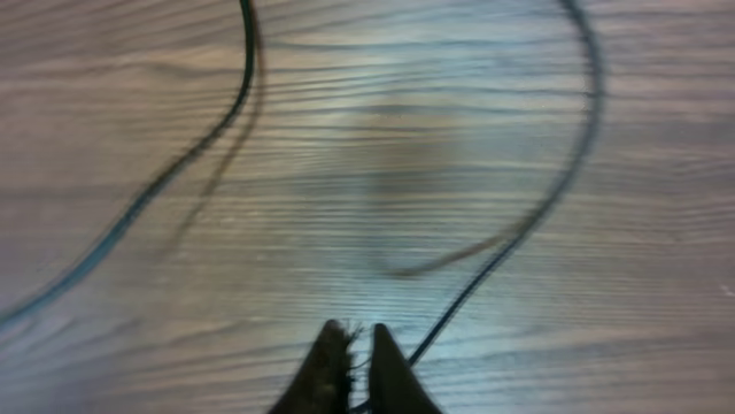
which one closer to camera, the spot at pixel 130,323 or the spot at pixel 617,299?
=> the spot at pixel 617,299
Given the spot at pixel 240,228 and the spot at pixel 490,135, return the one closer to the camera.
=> the spot at pixel 490,135
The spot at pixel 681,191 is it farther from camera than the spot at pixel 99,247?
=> no
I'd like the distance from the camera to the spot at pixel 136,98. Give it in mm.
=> 213 mm
